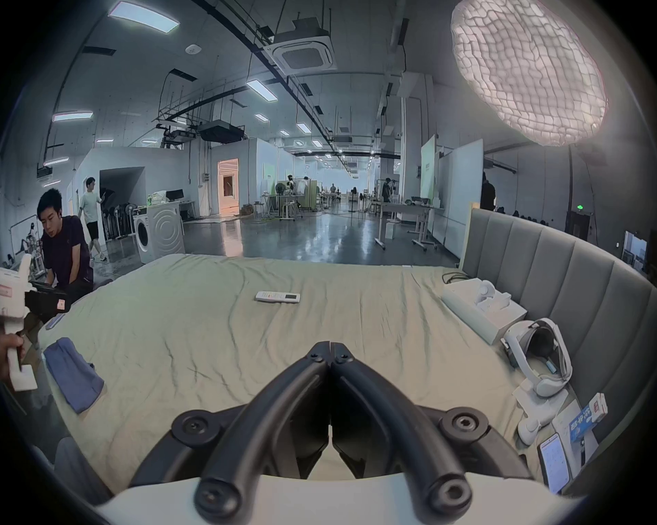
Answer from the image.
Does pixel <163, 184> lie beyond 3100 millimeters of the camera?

Yes.

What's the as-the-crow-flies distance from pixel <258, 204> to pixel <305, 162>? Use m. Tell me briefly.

Measured in 3D, the distance from pixel <258, 204> to pixel <305, 162> is 2.290 meters.

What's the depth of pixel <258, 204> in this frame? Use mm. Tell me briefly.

The estimated depth of pixel <258, 204> from the camera is 6303 millimeters.

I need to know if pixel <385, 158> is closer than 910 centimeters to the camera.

Yes.

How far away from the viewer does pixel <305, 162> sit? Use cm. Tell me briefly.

Looking through the camera, pixel <305, 162> is about 654.2 centimeters away.

